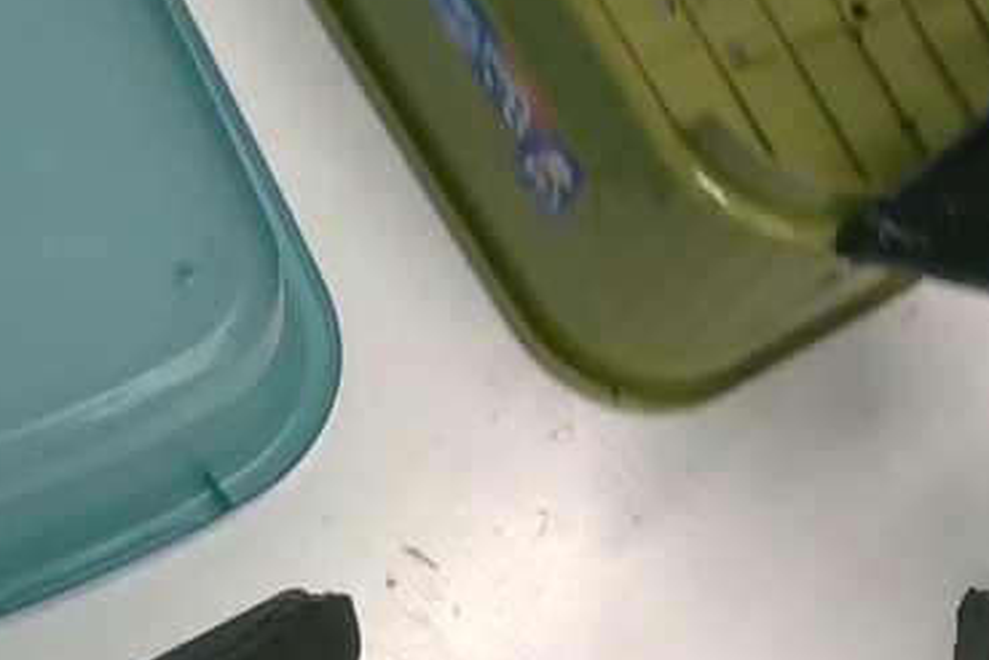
[INFO] gripper lateral delta to the small blue-and-white label at (550, 175) (inches; positive means right): -1.6
[INFO] remaining end effector advance to the small blue-and-white label at (550, 175) (inches): 10.6
